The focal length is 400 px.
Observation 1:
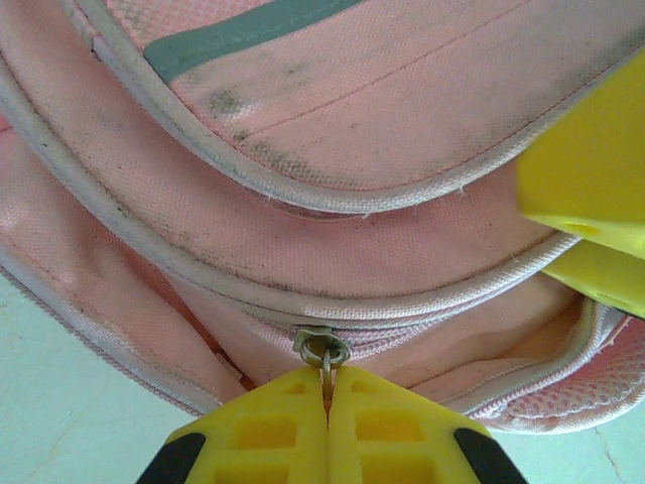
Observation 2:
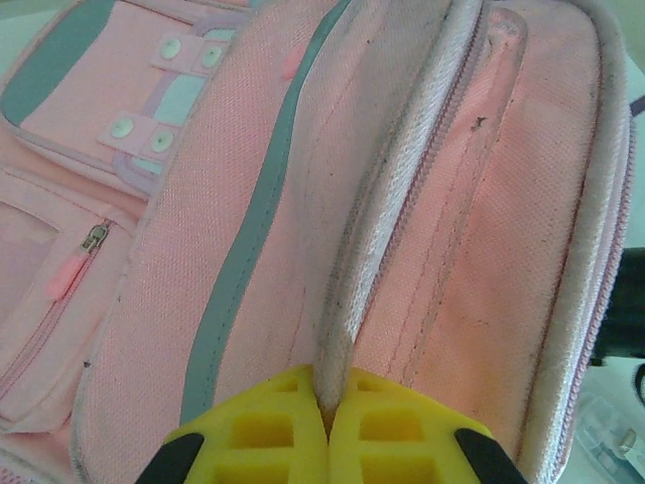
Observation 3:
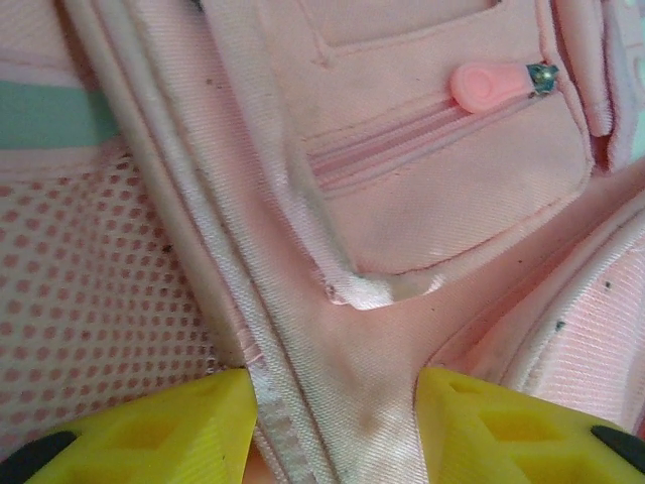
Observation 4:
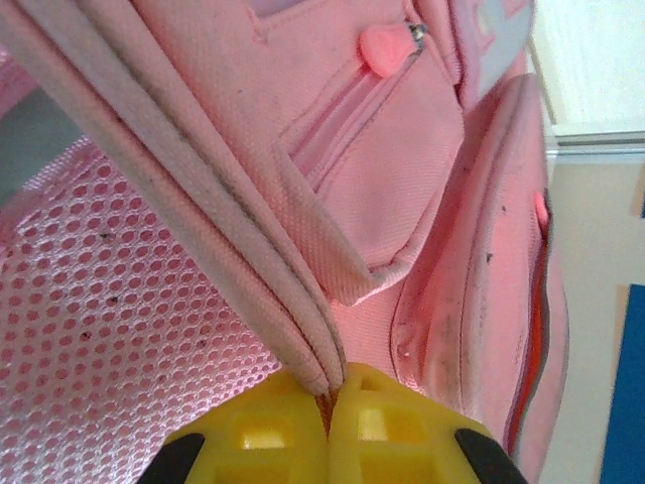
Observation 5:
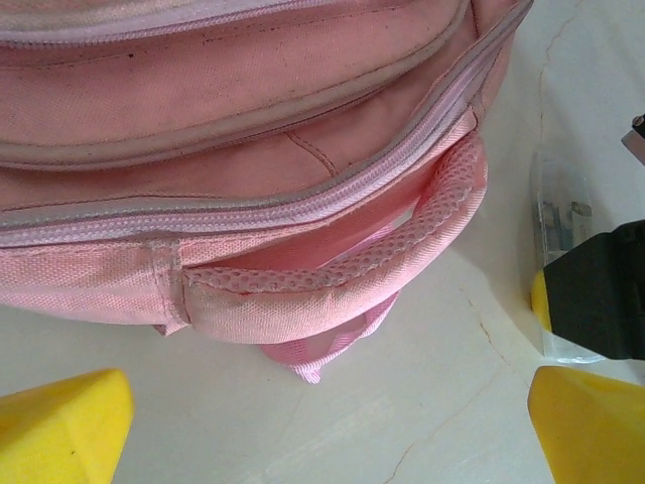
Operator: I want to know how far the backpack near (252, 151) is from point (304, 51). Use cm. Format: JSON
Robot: {"estimate_cm": 3.9}
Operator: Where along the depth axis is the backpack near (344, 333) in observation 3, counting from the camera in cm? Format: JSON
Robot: {"estimate_cm": 9.7}
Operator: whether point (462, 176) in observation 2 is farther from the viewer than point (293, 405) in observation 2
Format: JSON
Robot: {"estimate": true}
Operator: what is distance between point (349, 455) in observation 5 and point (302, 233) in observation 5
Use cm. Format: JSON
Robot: {"estimate_cm": 12.0}
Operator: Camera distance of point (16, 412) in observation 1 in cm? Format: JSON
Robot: {"estimate_cm": 13.9}
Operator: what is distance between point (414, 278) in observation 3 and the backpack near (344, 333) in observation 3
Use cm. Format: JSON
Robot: {"estimate_cm": 2.2}
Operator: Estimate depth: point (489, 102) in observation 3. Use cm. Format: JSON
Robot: {"estimate_cm": 11.2}
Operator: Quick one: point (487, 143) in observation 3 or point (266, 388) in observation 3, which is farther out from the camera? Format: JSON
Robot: {"estimate": "point (487, 143) in observation 3"}
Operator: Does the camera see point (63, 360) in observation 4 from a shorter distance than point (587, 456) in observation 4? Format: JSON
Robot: {"estimate": true}
